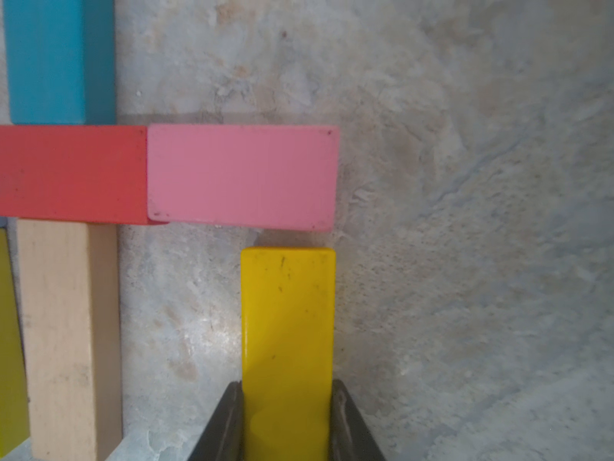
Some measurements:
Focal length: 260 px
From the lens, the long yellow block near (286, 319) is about 3 inches away.
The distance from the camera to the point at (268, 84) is 4 inches.
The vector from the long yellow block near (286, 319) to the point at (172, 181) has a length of 2 inches.
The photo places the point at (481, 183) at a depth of 4 inches.
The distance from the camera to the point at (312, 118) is 4 inches.
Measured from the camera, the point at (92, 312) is 3 inches away.
